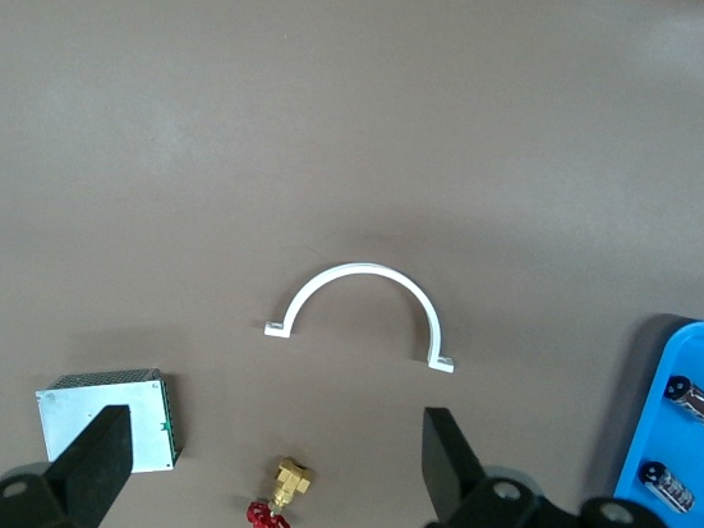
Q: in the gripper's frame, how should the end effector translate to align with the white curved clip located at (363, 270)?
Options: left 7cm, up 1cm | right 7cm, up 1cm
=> right 7cm, up 1cm
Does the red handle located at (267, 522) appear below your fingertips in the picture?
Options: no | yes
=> yes
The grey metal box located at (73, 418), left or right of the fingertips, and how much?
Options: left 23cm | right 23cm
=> left 23cm
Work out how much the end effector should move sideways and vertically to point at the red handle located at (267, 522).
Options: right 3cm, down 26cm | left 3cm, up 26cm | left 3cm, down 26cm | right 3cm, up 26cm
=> left 3cm, down 26cm
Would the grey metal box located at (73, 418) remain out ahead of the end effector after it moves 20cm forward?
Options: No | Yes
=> Yes
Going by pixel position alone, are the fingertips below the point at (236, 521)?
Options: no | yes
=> no
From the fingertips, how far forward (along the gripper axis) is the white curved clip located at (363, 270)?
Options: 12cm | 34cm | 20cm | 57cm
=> 34cm
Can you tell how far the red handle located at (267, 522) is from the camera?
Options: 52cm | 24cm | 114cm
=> 52cm
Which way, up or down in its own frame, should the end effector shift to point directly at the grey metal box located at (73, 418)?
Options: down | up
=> down
